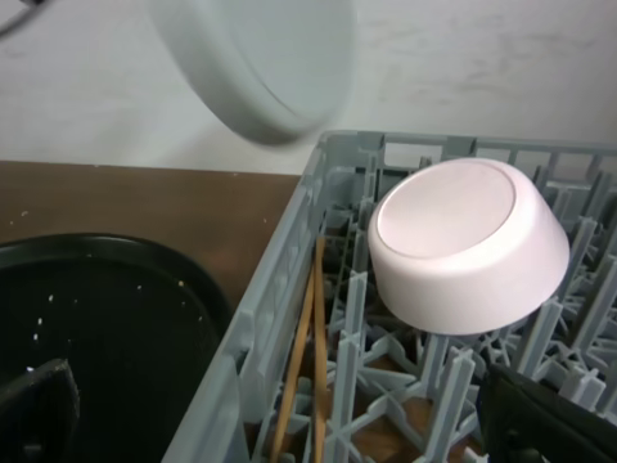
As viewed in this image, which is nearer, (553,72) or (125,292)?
(125,292)

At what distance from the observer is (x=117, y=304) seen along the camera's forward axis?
1.190ft

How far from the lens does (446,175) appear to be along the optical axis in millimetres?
286

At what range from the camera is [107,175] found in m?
0.63

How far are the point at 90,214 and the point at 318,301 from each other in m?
0.35

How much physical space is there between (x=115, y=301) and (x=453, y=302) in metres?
0.28

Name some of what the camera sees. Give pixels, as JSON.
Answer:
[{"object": "plate", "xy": [256, 64]}]

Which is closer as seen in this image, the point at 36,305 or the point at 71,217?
the point at 36,305

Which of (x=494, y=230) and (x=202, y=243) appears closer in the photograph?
(x=494, y=230)

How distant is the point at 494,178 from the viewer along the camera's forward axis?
26.4 centimetres

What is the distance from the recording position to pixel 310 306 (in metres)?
0.34

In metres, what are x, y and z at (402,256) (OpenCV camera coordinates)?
(0.055, 0.015, 0.253)

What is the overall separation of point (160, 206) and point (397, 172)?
1.004ft

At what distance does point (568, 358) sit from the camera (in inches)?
12.43

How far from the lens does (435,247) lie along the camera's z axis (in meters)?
0.25

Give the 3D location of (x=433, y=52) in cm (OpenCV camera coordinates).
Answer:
(15.9, -22.9, 54.6)

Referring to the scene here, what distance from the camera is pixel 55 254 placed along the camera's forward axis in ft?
1.36

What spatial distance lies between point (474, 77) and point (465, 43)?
45mm
